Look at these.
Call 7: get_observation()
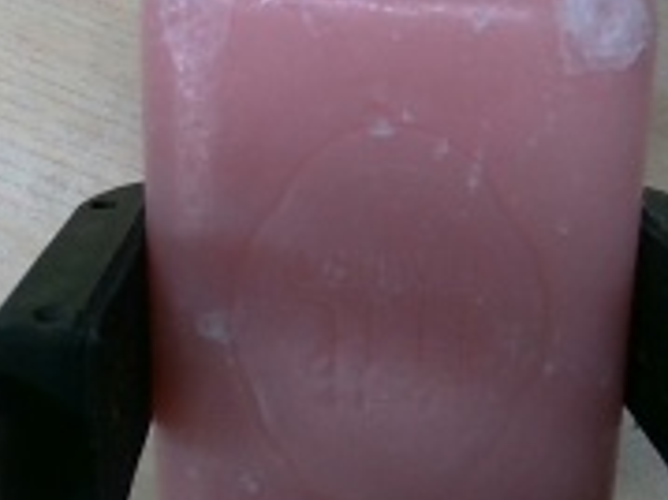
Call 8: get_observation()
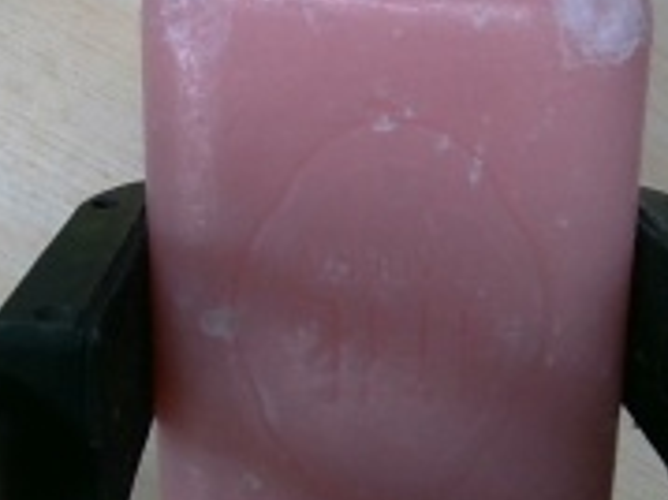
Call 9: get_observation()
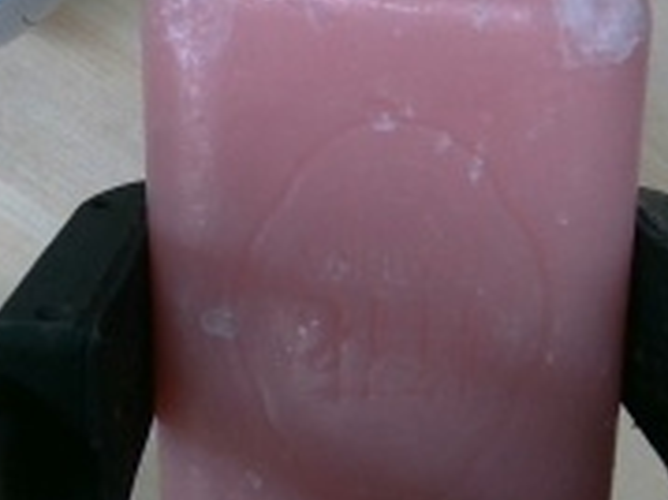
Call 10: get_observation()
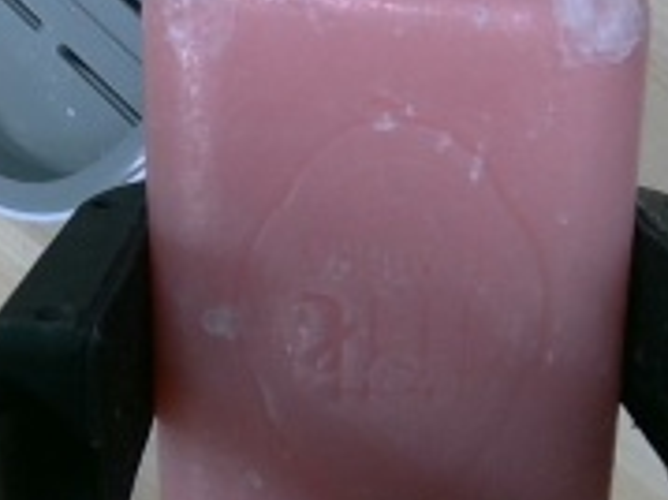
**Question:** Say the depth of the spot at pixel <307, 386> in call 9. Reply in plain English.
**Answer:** Depth: 8.2 cm.

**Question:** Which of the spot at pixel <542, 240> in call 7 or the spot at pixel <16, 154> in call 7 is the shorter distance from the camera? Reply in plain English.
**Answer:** The spot at pixel <542, 240> in call 7 is nearer.

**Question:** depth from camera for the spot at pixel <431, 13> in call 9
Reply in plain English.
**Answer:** Its depth is about 7.3 cm.

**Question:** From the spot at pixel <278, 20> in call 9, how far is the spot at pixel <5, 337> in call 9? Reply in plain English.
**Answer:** The distance is about 3.7 cm.

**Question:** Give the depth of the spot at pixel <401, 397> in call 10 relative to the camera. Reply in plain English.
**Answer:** That's 8.2 cm.

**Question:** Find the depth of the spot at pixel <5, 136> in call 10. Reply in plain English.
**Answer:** The depth is 16.1 cm.

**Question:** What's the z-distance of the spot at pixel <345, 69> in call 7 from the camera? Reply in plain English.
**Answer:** I'd estimate 7.3 cm.

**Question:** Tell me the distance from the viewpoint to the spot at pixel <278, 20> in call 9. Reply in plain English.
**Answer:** Maybe 7.3 cm.

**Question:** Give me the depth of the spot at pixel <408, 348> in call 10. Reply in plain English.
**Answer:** Maybe 8.1 cm.

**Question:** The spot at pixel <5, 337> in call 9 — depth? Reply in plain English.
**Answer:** 6.9 cm, roughly.

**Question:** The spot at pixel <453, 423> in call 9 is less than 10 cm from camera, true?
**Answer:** yes

